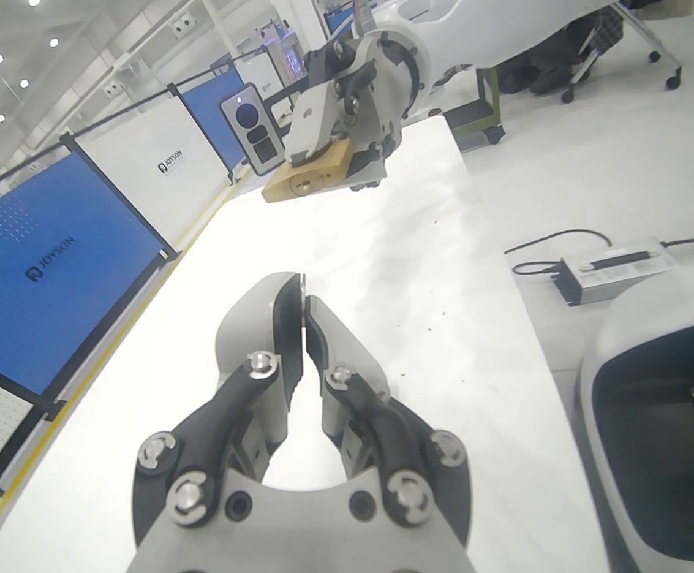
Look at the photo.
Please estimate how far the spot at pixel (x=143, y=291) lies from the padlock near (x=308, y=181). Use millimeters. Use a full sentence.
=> Measured in 3D, the distance from the spot at pixel (x=143, y=291) to the padlock near (x=308, y=181) is 2594mm.
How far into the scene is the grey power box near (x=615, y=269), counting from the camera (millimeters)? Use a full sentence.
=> Seen from the camera, the grey power box near (x=615, y=269) lies at a depth of 833mm.
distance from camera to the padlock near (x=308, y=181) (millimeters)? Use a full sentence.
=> The photo places the padlock near (x=308, y=181) at a depth of 142mm.
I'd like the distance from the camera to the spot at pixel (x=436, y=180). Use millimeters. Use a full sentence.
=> The distance from the camera to the spot at pixel (x=436, y=180) comes out to 445mm.
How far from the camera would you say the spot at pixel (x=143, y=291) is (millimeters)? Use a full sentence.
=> In camera coordinates, the spot at pixel (x=143, y=291) has a depth of 2164mm.
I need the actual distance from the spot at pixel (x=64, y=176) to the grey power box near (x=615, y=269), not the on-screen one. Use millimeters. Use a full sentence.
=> The real-world distance between the spot at pixel (x=64, y=176) and the grey power box near (x=615, y=269) is approximately 2876mm.
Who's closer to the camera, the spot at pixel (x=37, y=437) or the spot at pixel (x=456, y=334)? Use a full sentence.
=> Between the spot at pixel (x=37, y=437) and the spot at pixel (x=456, y=334), the lens is nearest to the spot at pixel (x=456, y=334).
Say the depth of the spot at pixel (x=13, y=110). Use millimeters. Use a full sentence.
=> The distance between the lens and the spot at pixel (x=13, y=110) is 2945mm.
